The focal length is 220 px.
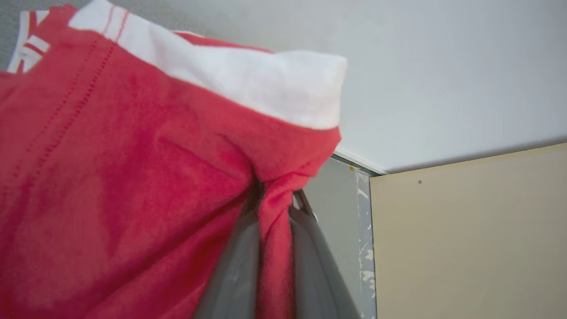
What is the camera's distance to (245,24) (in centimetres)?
34.4

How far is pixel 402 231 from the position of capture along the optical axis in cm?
56.5

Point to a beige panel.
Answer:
(469, 239)
